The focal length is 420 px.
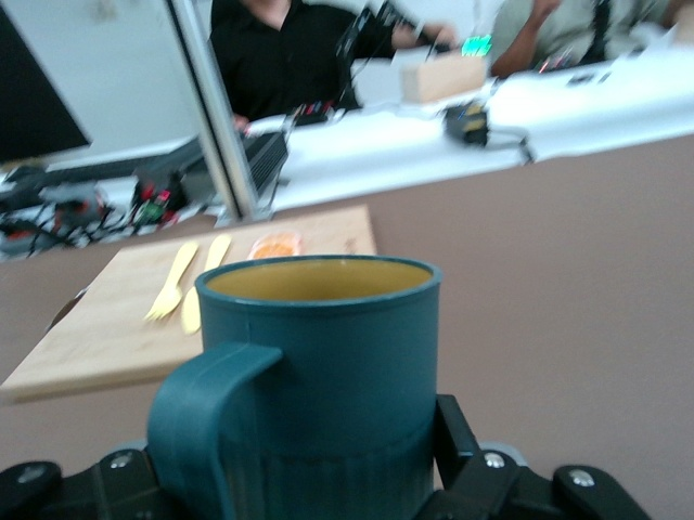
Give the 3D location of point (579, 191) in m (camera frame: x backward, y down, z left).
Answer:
(-0.499, -0.088, -0.274)

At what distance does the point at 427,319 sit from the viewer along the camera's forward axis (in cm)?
11.7

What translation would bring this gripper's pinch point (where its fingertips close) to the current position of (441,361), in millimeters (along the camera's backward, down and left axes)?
(-144, 9, -77)

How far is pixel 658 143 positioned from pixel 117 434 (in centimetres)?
72.4

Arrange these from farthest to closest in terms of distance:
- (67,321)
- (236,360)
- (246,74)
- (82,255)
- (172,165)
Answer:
(246,74) → (172,165) → (82,255) → (67,321) → (236,360)

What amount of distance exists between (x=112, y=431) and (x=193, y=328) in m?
0.10

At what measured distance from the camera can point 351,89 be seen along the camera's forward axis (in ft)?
3.91

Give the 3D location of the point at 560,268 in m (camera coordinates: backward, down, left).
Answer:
(-0.378, 0.003, -0.189)

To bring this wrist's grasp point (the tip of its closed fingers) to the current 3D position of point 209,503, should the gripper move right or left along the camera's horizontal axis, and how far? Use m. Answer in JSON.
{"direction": "left", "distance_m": 0.019}

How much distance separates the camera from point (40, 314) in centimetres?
47.4

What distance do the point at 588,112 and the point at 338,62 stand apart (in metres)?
0.68

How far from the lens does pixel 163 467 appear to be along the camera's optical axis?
3.46 inches

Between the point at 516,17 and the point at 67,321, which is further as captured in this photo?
the point at 516,17

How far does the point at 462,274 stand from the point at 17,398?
0.40 m

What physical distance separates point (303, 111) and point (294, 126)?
0.08 m

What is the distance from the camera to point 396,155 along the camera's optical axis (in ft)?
2.47

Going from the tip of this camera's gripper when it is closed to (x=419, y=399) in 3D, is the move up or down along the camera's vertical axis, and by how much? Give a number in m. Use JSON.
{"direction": "up", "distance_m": 0.024}

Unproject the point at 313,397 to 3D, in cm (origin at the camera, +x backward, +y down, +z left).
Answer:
(-10.3, 3.3, 0.9)

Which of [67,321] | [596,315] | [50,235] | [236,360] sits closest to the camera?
[236,360]

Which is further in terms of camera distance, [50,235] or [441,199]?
[50,235]

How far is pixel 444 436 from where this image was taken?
129mm

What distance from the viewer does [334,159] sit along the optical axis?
0.80m

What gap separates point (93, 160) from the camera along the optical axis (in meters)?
1.13

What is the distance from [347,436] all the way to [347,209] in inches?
17.30

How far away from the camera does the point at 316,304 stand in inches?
3.95

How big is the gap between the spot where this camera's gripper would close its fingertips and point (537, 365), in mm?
187

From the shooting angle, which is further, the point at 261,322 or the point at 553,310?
the point at 553,310
